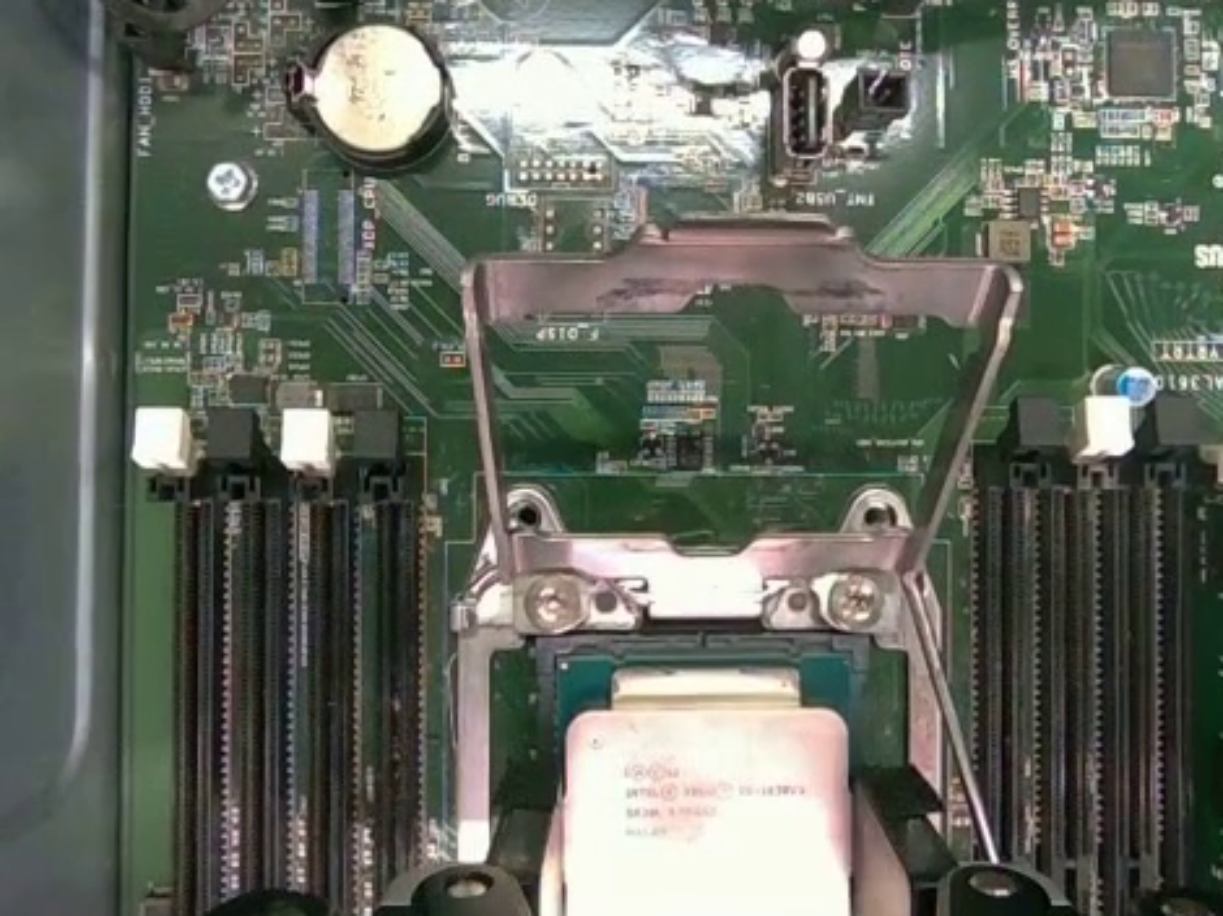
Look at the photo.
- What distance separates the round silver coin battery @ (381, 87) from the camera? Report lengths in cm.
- Looks like 15.8 cm.
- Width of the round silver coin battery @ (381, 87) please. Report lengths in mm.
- Around 25 mm, I'd say.
